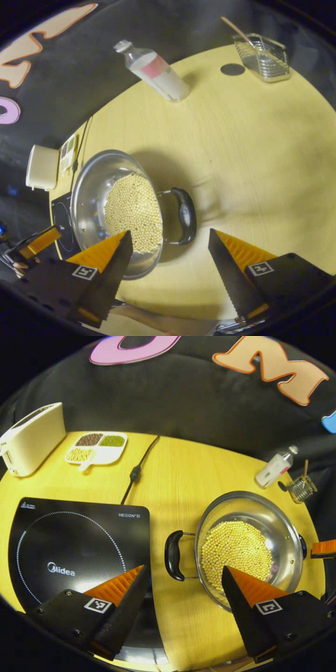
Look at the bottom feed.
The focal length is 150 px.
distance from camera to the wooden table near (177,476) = 36.5 centimeters
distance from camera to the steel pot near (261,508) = 27.2 centimeters
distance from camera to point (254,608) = 5.8 centimeters
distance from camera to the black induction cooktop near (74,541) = 18.4 centimeters
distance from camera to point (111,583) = 10.6 centimeters
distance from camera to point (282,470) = 30.8 centimeters
